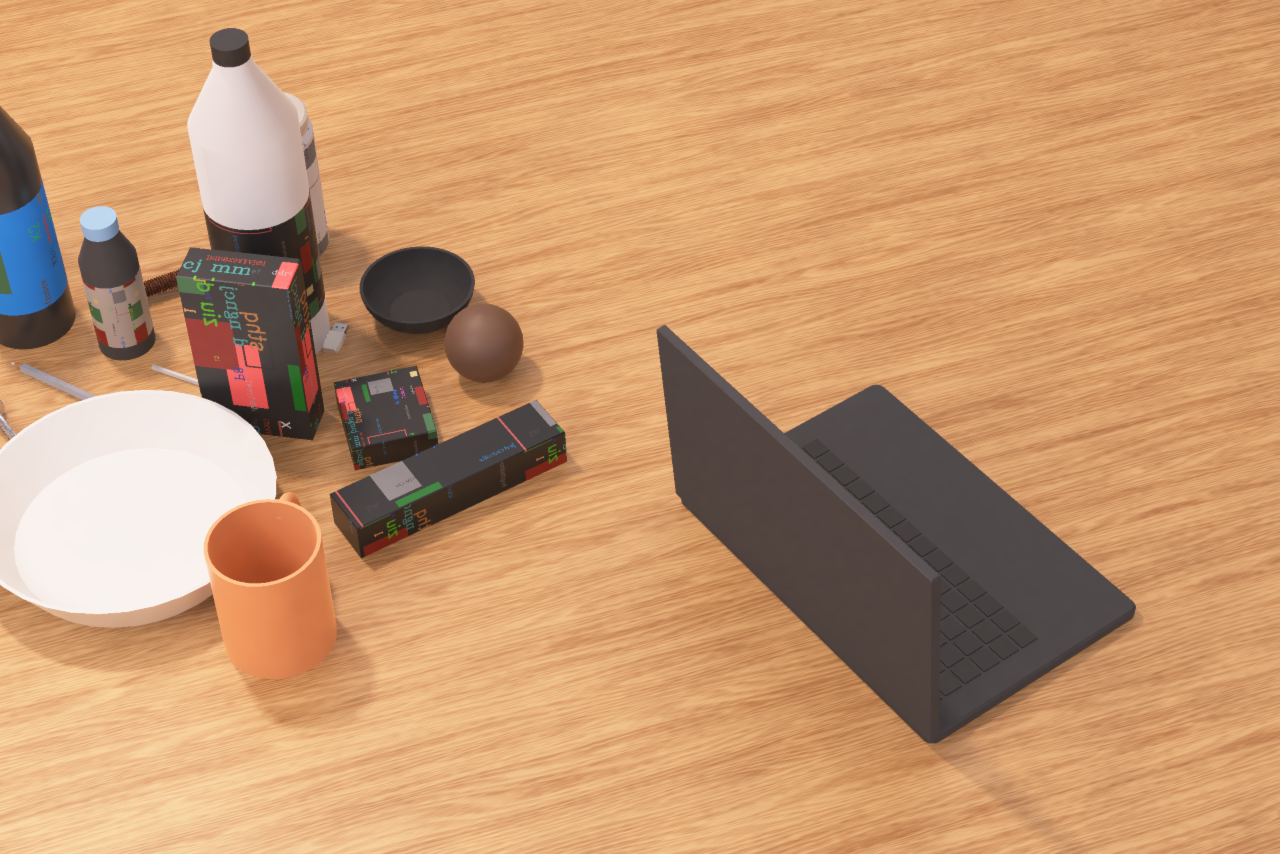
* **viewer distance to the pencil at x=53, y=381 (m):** 1.97
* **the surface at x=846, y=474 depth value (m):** 1.88
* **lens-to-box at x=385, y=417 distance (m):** 1.91
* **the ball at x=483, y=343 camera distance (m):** 1.93
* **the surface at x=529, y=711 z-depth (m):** 1.73
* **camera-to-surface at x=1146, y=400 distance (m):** 1.95
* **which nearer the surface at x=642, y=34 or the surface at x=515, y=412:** surface at x=515, y=412
